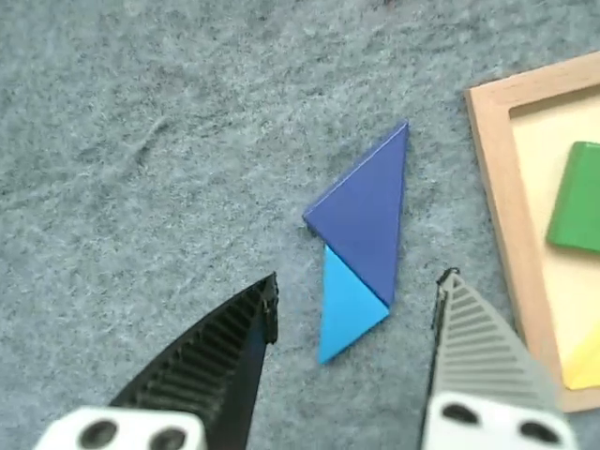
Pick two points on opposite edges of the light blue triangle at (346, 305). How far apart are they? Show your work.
Physical span ~ 2.3 cm
Edge pixels: (323, 304), (386, 308)
Span in pixels = sqrt((386 - 323)**2 + (308 - 304)**2) = 63 px
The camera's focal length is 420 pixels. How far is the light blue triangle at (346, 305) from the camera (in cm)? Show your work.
Distance from the camera = focal length * physical span / span in pixels = 420 * 2.3 / 63 = 15.3 cm
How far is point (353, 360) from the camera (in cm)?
16.7
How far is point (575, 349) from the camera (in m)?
0.153
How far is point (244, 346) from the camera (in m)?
0.101
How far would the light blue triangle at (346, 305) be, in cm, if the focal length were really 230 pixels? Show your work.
Distance from the camera = focal length * physical span / span in pixels = 230 * 2.3 / 63 = 8.4 cm
